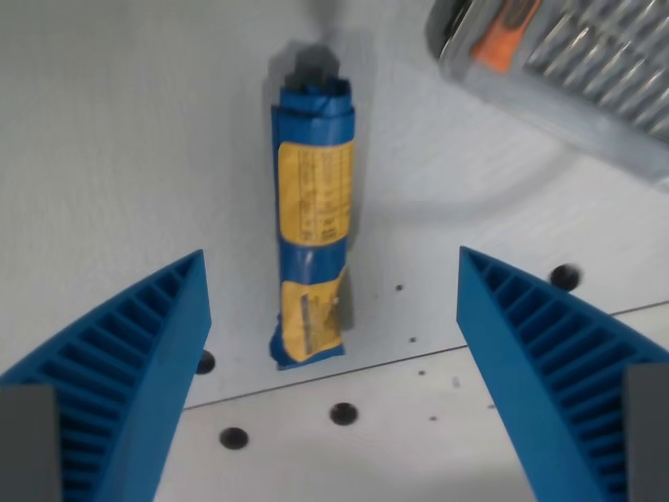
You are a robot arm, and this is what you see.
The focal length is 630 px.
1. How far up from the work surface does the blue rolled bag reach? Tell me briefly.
In this pose, the height of the blue rolled bag is 0.033 m.
